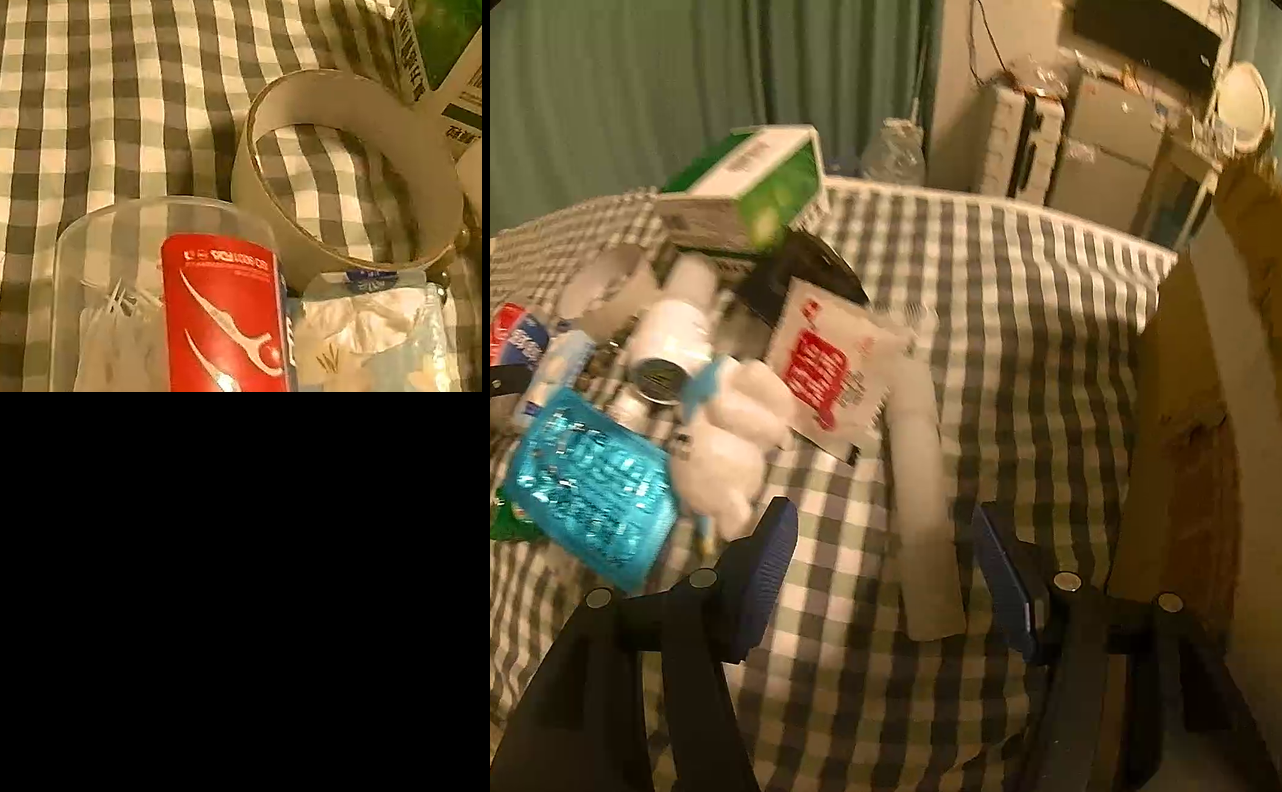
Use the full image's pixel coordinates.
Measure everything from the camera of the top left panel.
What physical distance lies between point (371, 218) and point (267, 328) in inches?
3.52

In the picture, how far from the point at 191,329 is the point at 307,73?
0.379ft

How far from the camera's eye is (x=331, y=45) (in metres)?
0.213

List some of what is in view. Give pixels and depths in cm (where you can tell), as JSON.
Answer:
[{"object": "tissue pack", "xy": [382, 366], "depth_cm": 11.6}, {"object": "white tape ring", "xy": [351, 166]}]

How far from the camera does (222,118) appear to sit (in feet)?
0.574

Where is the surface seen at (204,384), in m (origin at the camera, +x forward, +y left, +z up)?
(0.078, 0.006, -0.034)

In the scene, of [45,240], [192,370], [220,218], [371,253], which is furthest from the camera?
[371,253]

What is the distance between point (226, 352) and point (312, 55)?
0.160 m

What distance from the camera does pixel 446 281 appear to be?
15.9 cm

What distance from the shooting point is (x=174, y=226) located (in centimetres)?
9.6

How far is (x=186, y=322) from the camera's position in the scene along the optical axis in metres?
0.084

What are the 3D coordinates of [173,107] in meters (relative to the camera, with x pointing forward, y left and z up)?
(0.172, 0.024, 0.034)

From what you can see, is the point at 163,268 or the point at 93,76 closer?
the point at 163,268

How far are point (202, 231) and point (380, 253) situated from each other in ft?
0.287

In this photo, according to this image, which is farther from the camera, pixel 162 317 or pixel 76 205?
pixel 76 205

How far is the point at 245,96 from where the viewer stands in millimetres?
183

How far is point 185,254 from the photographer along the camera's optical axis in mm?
91

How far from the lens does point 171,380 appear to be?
7.8 cm
